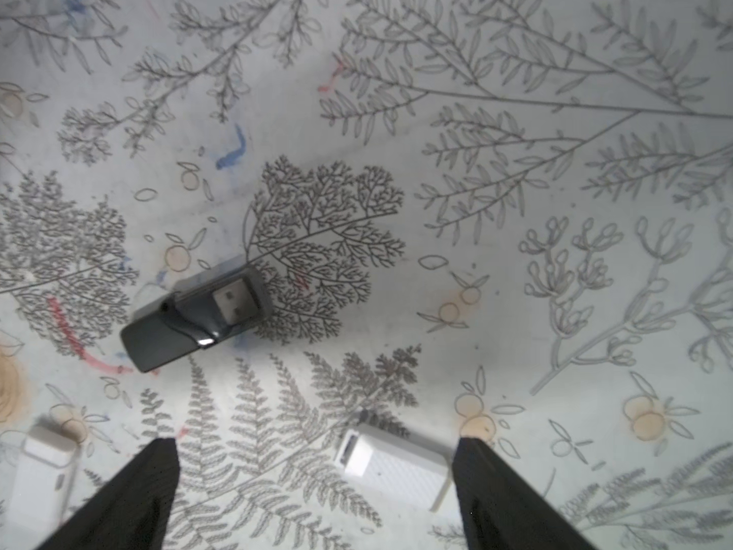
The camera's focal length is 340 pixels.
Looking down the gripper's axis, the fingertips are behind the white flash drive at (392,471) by 2.0 cm.
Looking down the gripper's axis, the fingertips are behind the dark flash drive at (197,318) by 3.2 cm.
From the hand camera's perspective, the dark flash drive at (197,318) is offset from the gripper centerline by 2.1 cm up.
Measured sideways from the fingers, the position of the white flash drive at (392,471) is 2.8 cm right.
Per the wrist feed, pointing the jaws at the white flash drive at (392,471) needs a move down.
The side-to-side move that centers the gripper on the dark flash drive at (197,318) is 4.1 cm left.
